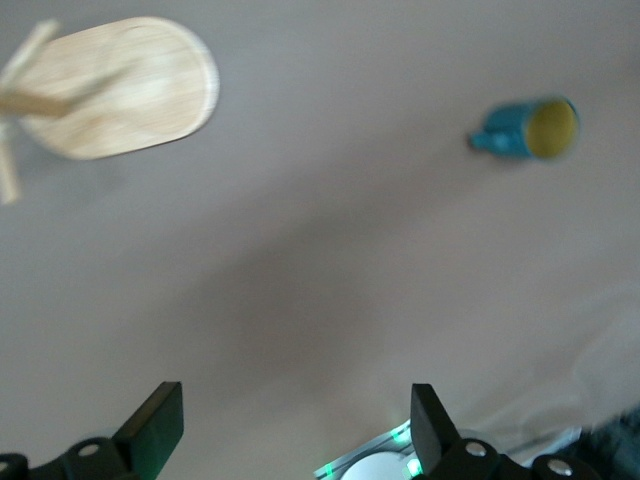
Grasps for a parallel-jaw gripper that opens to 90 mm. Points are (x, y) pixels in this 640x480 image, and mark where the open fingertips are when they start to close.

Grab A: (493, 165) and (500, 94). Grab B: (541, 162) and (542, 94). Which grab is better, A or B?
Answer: B

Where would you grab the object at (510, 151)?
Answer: [[522, 163], [530, 95]]

